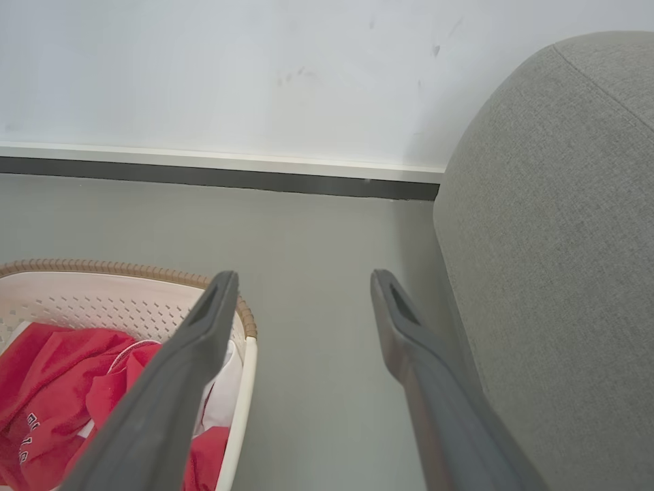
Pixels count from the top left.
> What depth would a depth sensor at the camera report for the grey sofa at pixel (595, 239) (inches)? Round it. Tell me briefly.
It's 9 inches away.
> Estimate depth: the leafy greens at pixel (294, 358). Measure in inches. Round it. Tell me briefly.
No leafy greens in view, so I can't say.
